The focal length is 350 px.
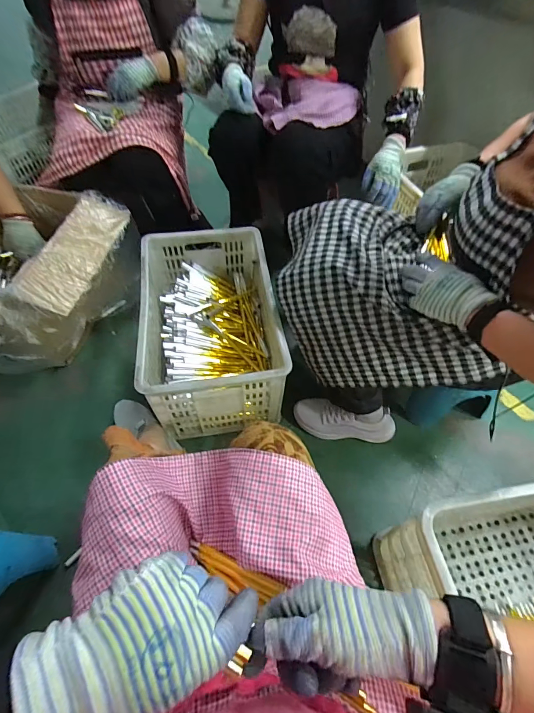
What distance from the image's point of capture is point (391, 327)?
656mm

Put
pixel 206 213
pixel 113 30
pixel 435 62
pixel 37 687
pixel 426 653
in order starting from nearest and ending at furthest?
pixel 37 687, pixel 426 653, pixel 113 30, pixel 435 62, pixel 206 213

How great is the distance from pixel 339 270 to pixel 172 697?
1.984 feet

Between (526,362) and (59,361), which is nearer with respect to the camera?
(526,362)

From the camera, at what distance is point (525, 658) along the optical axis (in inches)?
8.99

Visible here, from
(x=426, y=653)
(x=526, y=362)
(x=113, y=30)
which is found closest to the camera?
(x=426, y=653)

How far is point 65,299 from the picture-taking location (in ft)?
2.587

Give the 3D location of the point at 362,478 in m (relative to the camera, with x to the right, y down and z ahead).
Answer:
(0.237, 0.302, 0.855)

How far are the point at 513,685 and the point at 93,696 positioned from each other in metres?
0.265

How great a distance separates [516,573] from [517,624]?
2.062 ft

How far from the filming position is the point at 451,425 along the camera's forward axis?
34.31 inches

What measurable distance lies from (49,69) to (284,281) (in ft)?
3.696

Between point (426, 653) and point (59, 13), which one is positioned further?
point (59, 13)

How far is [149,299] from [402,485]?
2.396ft

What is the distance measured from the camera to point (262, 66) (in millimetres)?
1024

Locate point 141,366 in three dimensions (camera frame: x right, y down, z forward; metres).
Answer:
(-0.247, 0.020, 0.681)

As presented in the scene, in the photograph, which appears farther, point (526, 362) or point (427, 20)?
point (427, 20)

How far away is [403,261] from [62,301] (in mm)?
735

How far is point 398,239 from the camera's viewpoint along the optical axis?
2.287 ft

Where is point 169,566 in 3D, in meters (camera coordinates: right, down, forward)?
(-0.073, 0.158, 0.261)

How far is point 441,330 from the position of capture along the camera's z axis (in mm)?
601

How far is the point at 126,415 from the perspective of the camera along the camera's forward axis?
2.785ft

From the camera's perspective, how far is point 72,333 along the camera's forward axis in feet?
2.931
